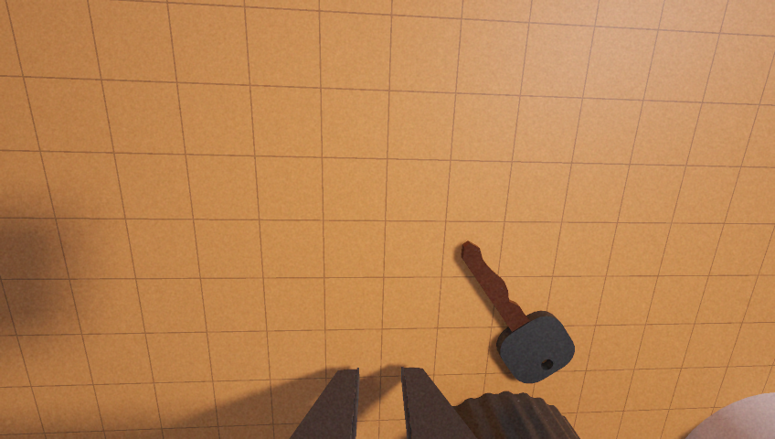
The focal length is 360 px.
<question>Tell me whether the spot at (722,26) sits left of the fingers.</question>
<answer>no</answer>
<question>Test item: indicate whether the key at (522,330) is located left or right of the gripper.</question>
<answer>right</answer>
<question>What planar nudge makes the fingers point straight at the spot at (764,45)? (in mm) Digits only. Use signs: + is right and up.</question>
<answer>[102, 93]</answer>
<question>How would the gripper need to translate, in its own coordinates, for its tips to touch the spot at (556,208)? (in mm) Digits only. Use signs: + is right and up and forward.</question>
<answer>[51, 50, 5]</answer>
